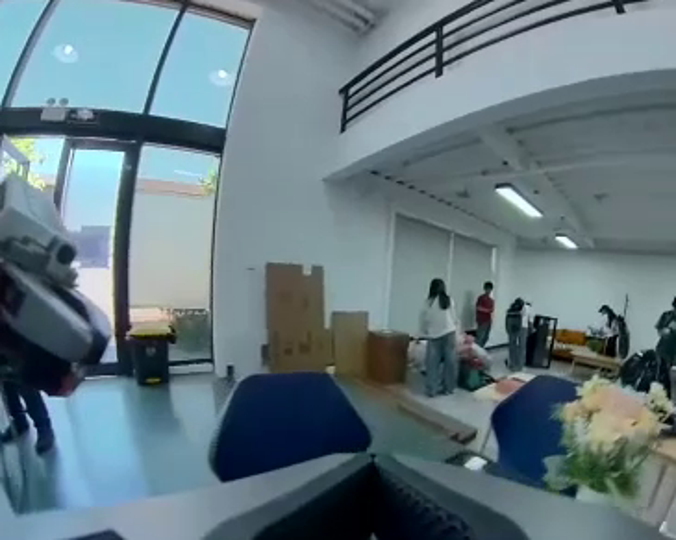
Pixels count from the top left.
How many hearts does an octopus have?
An octopus has three hearts.
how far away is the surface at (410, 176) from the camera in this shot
In camera coordinates, the surface at (410, 176) has a depth of 3.84 meters.
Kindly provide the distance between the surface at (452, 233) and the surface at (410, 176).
The surface at (452, 233) and the surface at (410, 176) are 1.71 meters apart.
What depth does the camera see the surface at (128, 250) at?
From the viewpoint of this photo, the surface at (128, 250) is 2.71 meters away.
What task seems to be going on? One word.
Unclear
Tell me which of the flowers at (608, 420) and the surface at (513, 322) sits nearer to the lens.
Between the surface at (513, 322) and the flowers at (608, 420), the nearer to the camera turns out to be the flowers at (608, 420).
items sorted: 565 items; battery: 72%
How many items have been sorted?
565 items
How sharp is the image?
Somewhat soft and blurry
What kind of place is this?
It is a large indoor room with white walls, tall windows and a railed upper level.
